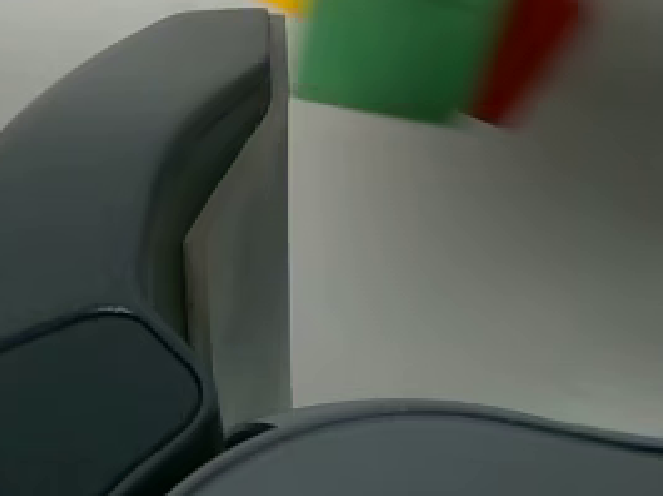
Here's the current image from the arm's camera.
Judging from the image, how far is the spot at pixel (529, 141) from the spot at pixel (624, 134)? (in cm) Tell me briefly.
Best guess: 2.8 cm.
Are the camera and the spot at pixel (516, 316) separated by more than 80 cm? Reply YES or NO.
NO
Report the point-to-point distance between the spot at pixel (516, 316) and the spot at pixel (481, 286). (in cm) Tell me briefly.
~1.8 cm
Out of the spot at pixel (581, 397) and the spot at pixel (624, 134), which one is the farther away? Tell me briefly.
I'd go with the spot at pixel (581, 397).
